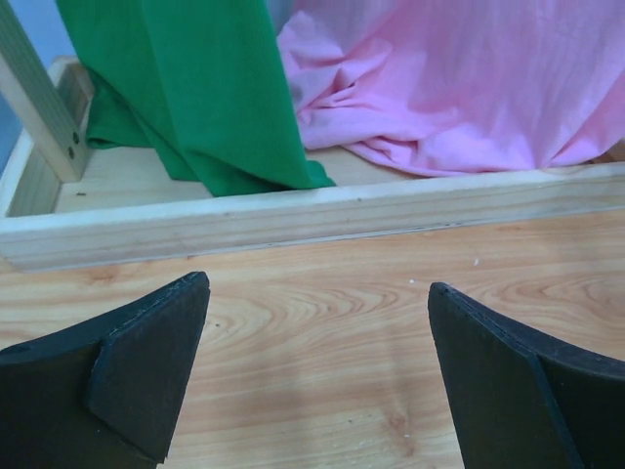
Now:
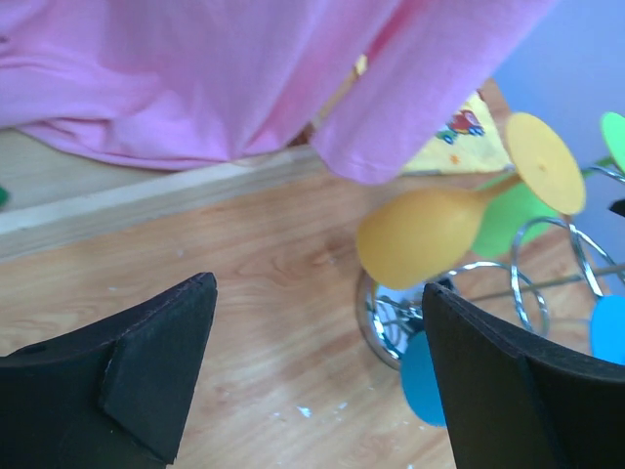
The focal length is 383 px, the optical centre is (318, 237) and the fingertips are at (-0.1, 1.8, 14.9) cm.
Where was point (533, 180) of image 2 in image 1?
out of view
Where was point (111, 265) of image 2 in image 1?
[412, 260]
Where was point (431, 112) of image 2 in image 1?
out of view
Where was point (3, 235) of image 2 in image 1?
[344, 203]
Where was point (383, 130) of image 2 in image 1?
out of view
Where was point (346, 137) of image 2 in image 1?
out of view
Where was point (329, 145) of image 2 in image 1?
out of view
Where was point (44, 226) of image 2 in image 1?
[375, 200]
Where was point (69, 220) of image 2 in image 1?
[394, 199]
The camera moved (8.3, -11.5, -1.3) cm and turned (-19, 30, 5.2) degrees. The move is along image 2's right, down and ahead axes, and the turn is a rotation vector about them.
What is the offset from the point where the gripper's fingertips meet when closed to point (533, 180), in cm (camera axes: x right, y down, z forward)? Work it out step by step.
In image 1: out of view, so can't triangulate
Estimated depth ≈ 23.0 cm
Right of the camera = (x - centre x) · depth / focal length = (533 - 318) · 23.0 / 383 = 12.9 cm
Down from the camera = (y - centre y) · depth / focal length = (180 - 237) · 23.0 / 383 = -3.4 cm
Offset = (right, down, depth) - fingertips = (12.9, -3.4, 23.0) - (-0.1, 1.8, 14.9) = (13.0, -5.2, 8.1) cm
Is that point where the fingertips would close? no
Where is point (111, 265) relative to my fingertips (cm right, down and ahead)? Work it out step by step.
In image 1: (412, 260)
Lens distortion: small
Without the rotation = (412, 260) rotated by (19, -30, -5.2) degrees = (200, 127)
Parallax in y = 127 - 265 = -138 px
Pixels from centre = 127 - 237 = -110 px
Depth = (focal length · move down - pixels from centre · move ahead) / parallax = (383 · (-11.5) - (-110) · (-1.3)) / (-138) = (-4404.5 - 143) / (-138) = -4547.5 / (-138) = 33.0 cm
Right of the camera ≈ -18.1 cm
Down from the camera ≈ 2.4 cm
Offset = (right, down, depth) - fingertips = (-18.1, 2.4, 33.0) - (-0.1, 1.8, 14.9) = (-18.0, 0.6, 18.1) cm
Is that point where the fingertips would close? no
